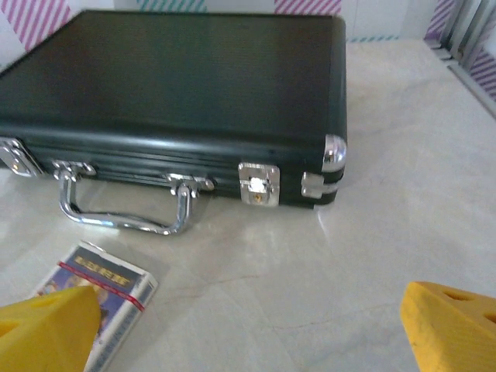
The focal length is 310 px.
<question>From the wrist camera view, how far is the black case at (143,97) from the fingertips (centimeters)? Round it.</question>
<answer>~18 centimeters</answer>
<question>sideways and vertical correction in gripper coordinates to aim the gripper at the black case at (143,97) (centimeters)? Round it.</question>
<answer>left: 7 centimeters, up: 3 centimeters</answer>
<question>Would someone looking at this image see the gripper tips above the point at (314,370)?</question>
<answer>yes</answer>
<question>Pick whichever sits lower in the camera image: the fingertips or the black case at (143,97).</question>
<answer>the fingertips</answer>
